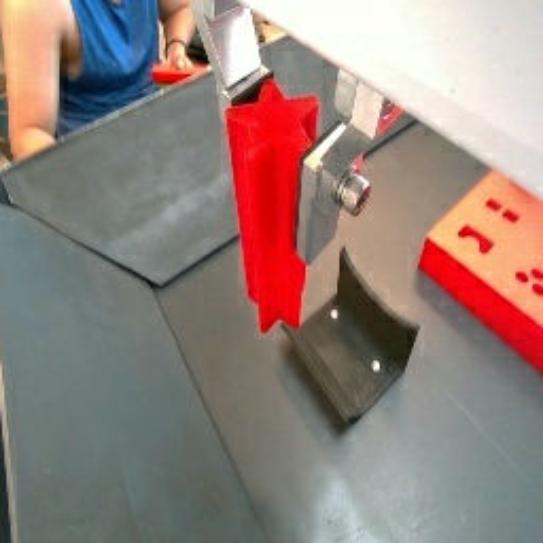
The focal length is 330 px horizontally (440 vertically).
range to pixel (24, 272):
15 inches
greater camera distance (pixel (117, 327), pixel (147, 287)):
pixel (147, 287)
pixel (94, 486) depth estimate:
11 inches
